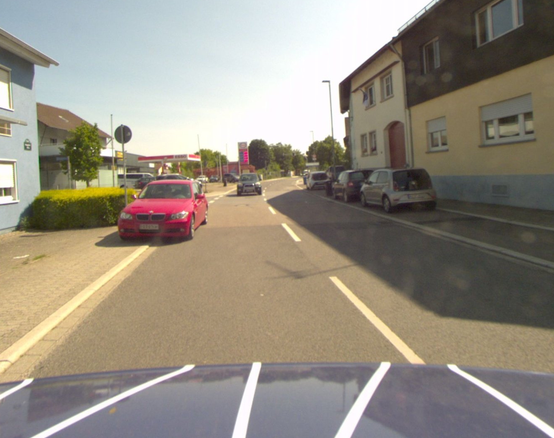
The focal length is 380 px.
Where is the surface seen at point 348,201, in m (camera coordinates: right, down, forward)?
(3.19, -0.88, 17.43)

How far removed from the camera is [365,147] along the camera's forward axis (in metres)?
24.2

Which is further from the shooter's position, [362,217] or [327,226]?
[362,217]

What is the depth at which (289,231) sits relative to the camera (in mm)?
10899

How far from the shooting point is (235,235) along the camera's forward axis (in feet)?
34.7

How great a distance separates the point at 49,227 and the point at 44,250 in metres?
3.35

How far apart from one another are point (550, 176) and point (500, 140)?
2.26 metres

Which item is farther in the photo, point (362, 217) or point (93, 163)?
point (93, 163)

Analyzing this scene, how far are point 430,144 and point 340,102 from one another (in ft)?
50.1

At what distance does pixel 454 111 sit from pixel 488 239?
742cm

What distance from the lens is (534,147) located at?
11.0m

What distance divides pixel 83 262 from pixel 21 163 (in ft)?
20.2

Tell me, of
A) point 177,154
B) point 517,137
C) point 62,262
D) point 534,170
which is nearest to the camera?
point 62,262

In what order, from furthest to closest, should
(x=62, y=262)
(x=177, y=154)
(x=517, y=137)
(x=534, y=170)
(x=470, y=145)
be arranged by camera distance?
(x=177, y=154)
(x=470, y=145)
(x=517, y=137)
(x=534, y=170)
(x=62, y=262)

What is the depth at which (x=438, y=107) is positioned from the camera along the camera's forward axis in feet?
50.0

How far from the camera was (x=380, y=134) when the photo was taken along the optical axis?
21.1 meters

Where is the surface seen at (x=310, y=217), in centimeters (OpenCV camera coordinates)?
(118, -11, 1407)

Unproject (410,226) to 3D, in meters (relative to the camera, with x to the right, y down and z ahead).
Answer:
(3.65, 0.16, 10.83)

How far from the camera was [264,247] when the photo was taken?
8.76 meters

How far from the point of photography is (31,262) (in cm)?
762

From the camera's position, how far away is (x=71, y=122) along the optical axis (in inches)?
1528

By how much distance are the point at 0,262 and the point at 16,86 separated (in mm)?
6395

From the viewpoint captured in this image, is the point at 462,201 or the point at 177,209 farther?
the point at 462,201
